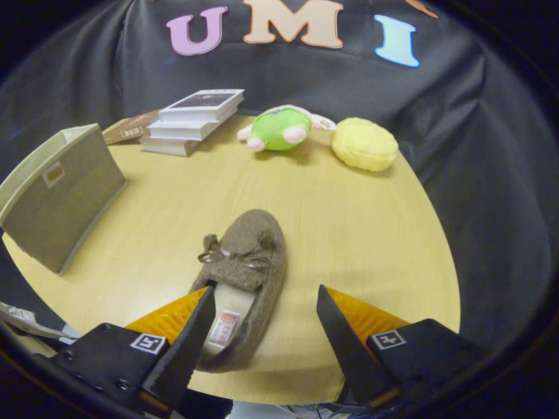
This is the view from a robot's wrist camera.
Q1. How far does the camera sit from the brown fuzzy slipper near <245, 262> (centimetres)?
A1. Roughly 19.6 centimetres

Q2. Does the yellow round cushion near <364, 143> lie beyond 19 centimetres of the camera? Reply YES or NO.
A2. YES

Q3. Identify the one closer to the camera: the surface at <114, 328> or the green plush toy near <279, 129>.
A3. The surface at <114, 328>

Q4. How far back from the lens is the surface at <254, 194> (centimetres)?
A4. Roughly 37.7 centimetres

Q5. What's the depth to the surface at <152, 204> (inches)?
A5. Roughly 13.5 inches

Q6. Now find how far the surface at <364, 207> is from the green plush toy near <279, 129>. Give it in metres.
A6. Roughly 0.249 metres

